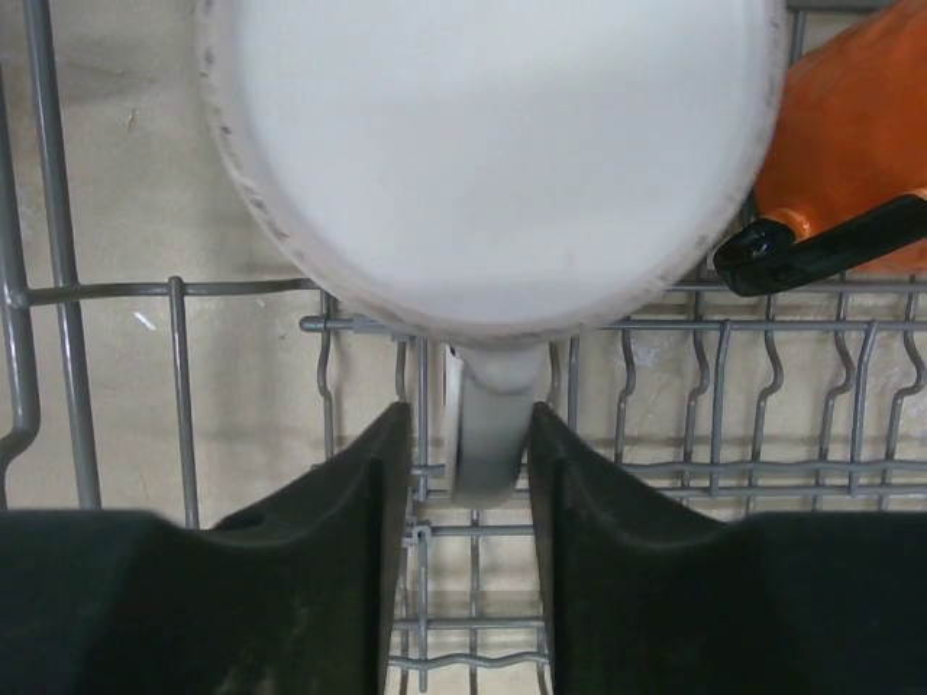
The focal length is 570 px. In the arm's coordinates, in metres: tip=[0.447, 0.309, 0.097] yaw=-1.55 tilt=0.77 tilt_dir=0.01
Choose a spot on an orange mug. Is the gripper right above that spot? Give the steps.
Orange mug: at (842, 181)
Spot straight below the gripper: (468, 415)
Error right in the image ≈ 0.109 m
Error up in the image ≈ 0.064 m
Image right, in the arm's axes = (cos(yaw), sin(yaw)) = (cos(-1.55), sin(-1.55)) = (0.021, -1.000)
Image up, in the arm's axes = (-sin(yaw), cos(yaw)) = (1.000, 0.021)
Move = error right · image right + error up · image up = 0.109 · (0.021, -1.000) + 0.064 · (1.000, 0.021) = (0.066, -0.108) m
New position = tip + move = (0.447, 0.309) + (0.066, -0.108) = (0.513, 0.201) m
Distance to move = √(0.066² + (-0.108)²) = 0.127 m
Lined up (within 0.02 m)? 0.127 ≥ 0.02, so no
